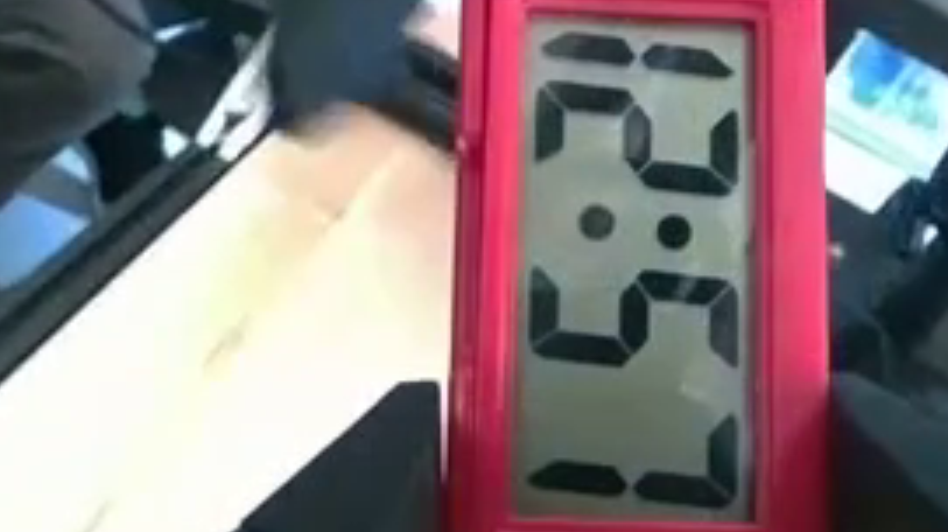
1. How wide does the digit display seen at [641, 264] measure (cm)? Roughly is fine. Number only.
2
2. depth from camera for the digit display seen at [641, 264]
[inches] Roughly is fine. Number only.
4
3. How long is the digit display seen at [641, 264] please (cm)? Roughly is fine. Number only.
5
